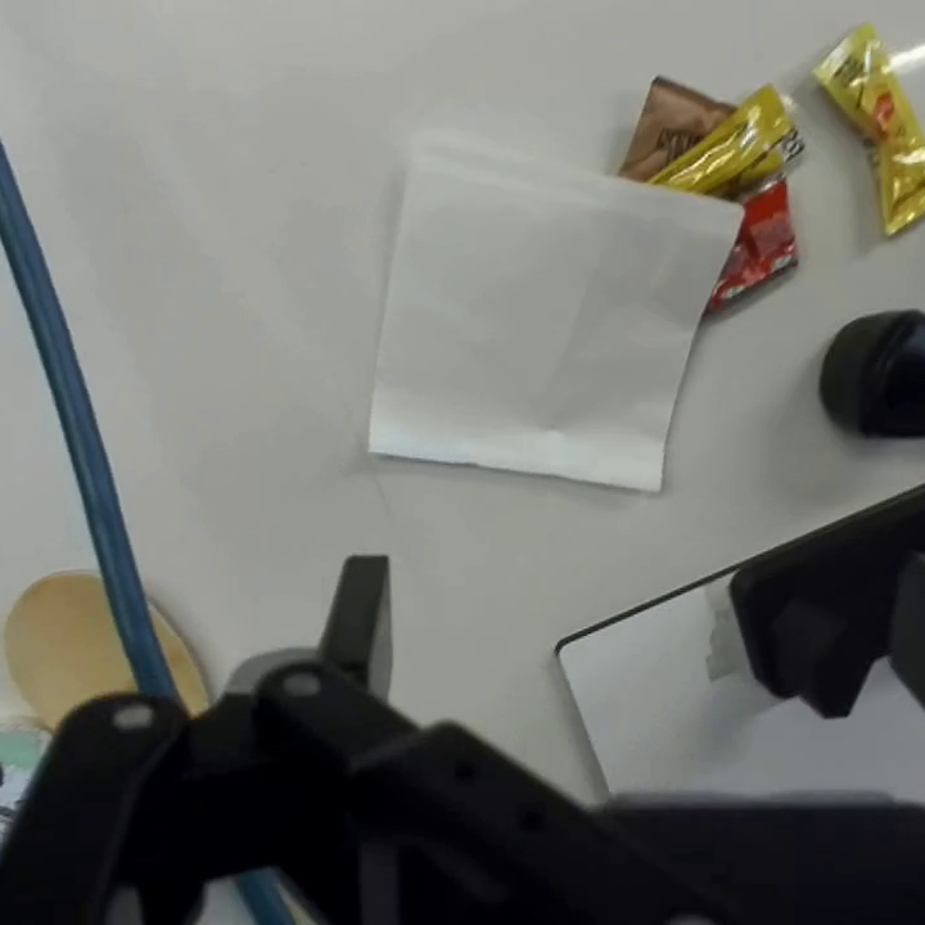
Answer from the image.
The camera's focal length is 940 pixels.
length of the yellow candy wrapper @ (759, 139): 0.050 metres
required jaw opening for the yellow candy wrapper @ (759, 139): 0.025 metres
